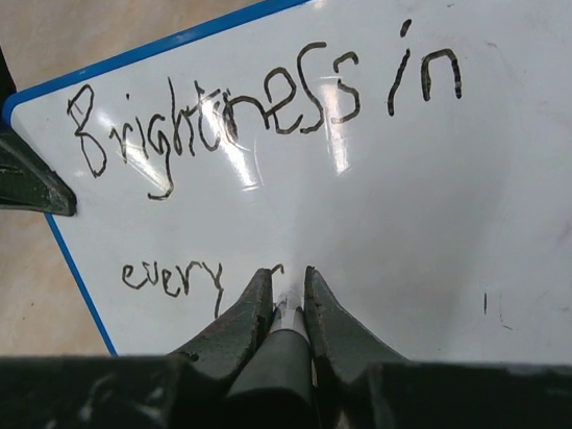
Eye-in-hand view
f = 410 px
nearer to lens (the point at (63,316) / the point at (289,240)):
the point at (289,240)
closer one (the point at (497,166), the point at (22,6)):
the point at (497,166)
distance camera to the point at (531,167):
153 millimetres
depth of the point at (388,166):
173 millimetres
